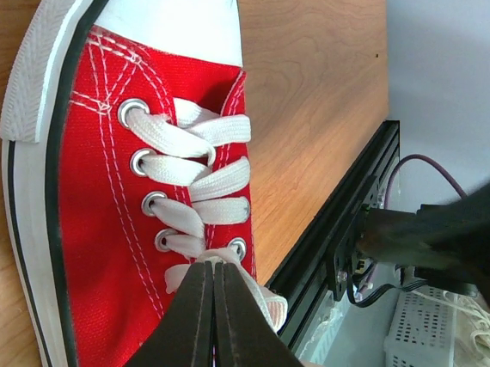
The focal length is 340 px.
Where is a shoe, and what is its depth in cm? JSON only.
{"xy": [124, 128], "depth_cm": 10.3}
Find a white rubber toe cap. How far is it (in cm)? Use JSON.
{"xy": [174, 5], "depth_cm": 10.5}
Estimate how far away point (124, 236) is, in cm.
11.1
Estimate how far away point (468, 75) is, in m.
0.55
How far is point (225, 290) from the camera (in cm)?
7.4
